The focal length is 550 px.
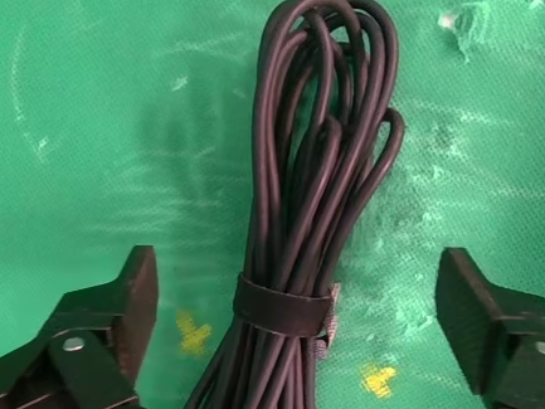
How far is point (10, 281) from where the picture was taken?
0.594 ft

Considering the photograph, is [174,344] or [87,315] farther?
[174,344]

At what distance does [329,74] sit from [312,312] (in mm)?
66

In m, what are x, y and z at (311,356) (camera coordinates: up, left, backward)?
(-0.046, -0.012, -0.163)

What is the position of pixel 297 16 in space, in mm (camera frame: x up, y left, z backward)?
(49, -7, -148)

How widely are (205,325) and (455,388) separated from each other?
8.6 cm

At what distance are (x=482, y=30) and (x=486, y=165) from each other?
1.57 inches

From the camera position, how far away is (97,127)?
175 millimetres

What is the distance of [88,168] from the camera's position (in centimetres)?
17.6

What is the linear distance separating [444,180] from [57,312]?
4.65 inches

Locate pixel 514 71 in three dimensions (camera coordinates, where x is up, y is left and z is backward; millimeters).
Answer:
(40, -72, -167)

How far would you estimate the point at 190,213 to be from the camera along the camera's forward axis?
0.176m

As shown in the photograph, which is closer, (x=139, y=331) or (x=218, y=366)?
(x=139, y=331)

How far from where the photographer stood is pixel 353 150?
150mm

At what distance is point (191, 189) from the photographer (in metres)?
0.175

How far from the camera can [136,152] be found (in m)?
0.175

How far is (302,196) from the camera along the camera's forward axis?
153mm

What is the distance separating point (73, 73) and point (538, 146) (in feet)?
0.477

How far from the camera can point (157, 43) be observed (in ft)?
0.561

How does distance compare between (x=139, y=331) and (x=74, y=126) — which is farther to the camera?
(x=74, y=126)

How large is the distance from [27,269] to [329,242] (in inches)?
3.99
